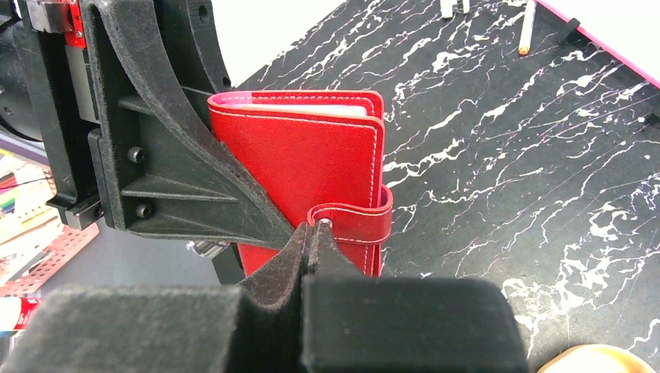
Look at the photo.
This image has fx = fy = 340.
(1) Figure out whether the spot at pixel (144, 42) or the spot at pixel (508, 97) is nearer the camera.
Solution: the spot at pixel (144, 42)
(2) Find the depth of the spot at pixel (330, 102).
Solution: 141 millimeters
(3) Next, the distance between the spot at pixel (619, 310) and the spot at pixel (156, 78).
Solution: 444 millimeters
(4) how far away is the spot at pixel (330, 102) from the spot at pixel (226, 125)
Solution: 44 millimeters
